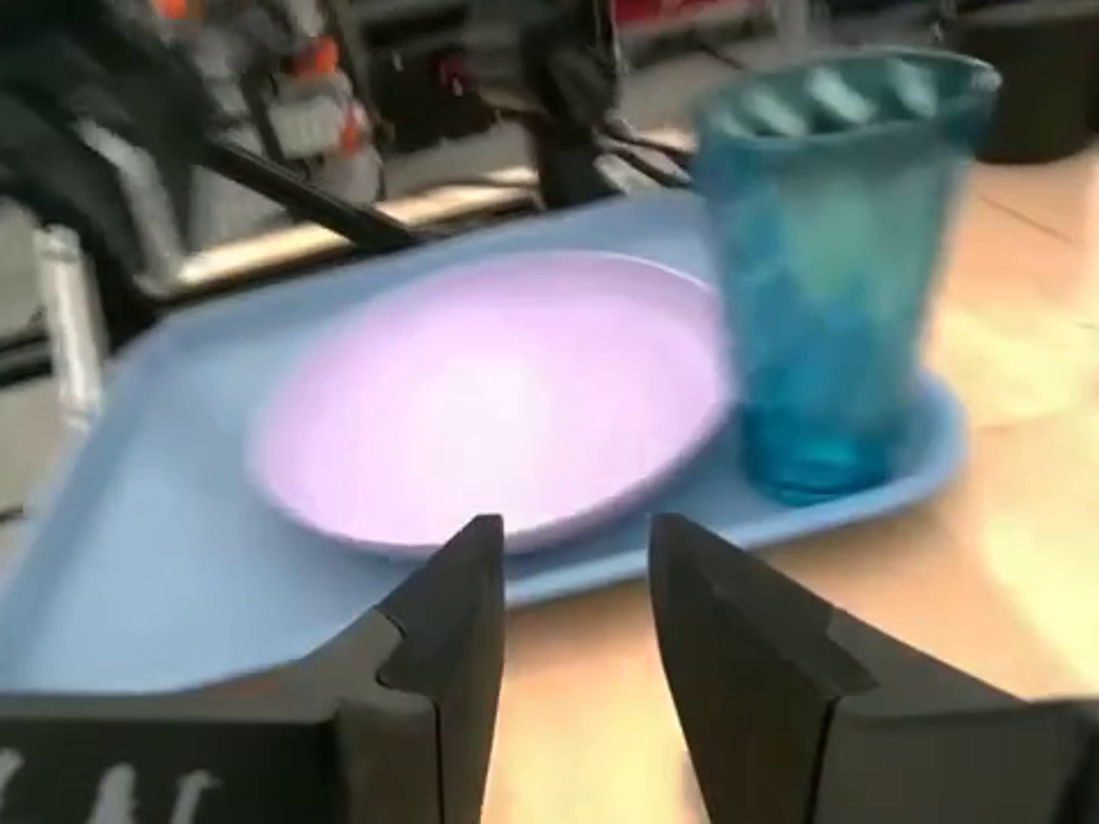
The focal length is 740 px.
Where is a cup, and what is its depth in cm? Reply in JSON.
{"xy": [836, 136], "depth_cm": 20.0}
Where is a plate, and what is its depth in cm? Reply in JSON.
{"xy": [511, 392], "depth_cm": 40.3}
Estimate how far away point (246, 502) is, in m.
0.391
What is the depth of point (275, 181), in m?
0.511
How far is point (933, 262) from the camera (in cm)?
23.7
